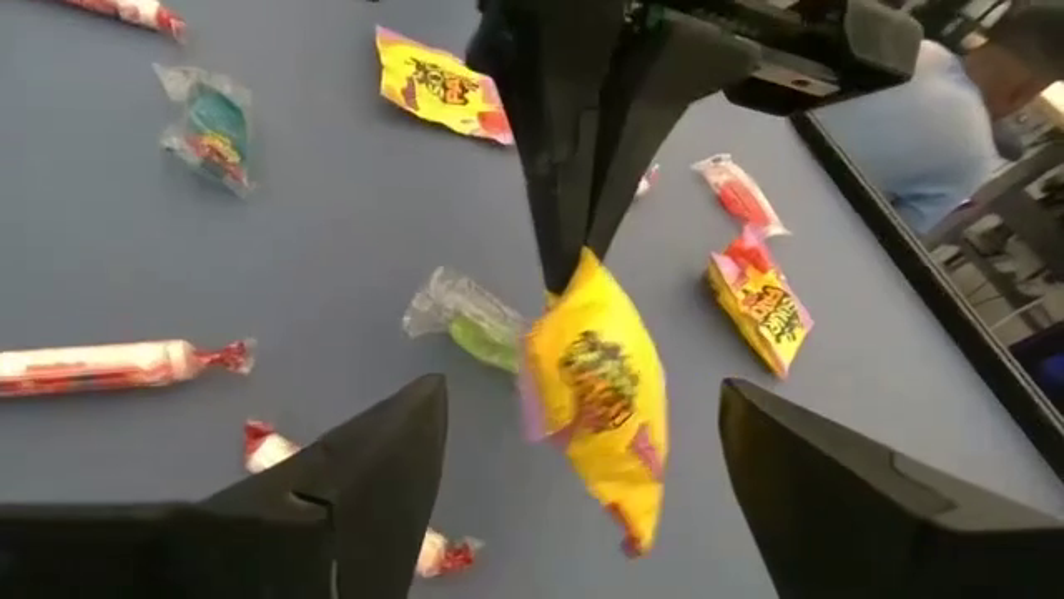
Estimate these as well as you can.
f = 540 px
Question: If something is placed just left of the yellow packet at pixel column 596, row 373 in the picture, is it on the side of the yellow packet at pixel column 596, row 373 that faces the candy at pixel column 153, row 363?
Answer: yes

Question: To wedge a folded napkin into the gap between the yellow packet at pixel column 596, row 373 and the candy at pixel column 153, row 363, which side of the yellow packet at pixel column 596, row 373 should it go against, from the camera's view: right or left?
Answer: left

